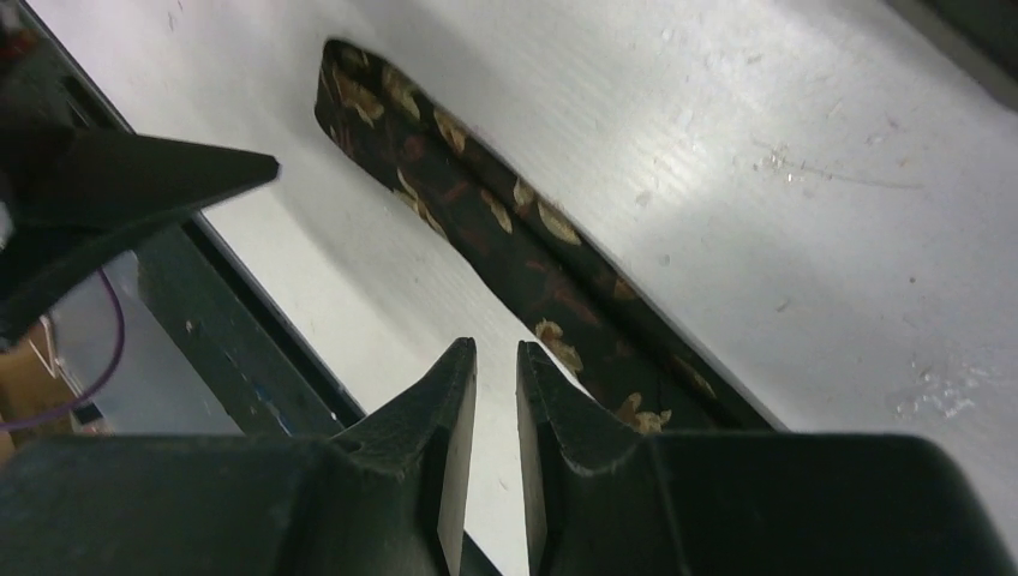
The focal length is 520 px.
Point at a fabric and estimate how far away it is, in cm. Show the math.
Position in the image: (536, 261)
Edge pixels: (492, 289), (564, 216)
Apparent size = sqrt((564 - 492)^2 + (289 - 216)^2) = 103 px
True size ≈ 3.9 cm
Distance = focal length * true size / apparent size = 520 * 3.9 / 103 = 19.7 cm
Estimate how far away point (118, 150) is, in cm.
21.0
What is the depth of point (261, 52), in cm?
26.0
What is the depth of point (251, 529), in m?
0.030
